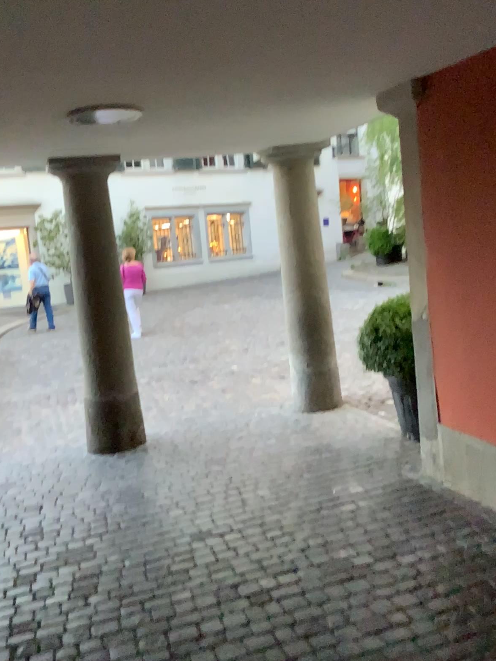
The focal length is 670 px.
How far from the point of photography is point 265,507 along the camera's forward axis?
3.68 metres

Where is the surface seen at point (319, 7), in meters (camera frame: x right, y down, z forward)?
(0.22, -1.01, 2.07)

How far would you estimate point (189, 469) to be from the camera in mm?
4491

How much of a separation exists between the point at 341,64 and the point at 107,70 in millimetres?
981

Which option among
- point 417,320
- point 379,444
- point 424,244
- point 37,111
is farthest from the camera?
point 379,444

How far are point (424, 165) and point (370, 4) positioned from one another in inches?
57.0

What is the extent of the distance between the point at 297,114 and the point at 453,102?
44.7 inches

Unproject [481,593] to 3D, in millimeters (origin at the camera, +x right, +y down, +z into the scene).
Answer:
(889, 1002, 2593)

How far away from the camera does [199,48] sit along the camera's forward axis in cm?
238

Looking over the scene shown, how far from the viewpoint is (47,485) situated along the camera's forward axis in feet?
14.5

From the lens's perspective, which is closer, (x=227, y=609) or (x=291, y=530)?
(x=227, y=609)

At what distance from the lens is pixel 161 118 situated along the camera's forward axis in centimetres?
363

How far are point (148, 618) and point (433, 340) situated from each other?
205 centimetres

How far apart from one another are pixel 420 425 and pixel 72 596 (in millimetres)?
2103

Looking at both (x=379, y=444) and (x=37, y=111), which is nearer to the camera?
(x=37, y=111)

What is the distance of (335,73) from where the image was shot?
3.00m

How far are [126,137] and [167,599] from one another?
2.66m

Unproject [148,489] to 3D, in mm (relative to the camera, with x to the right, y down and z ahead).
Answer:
(-617, 983, 4198)

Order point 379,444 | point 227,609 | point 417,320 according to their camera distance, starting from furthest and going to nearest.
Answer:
point 379,444 → point 417,320 → point 227,609

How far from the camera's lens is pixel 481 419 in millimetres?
3342

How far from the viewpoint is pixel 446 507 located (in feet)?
11.2

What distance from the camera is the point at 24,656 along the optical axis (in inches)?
97.5

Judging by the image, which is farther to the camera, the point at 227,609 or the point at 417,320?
the point at 417,320
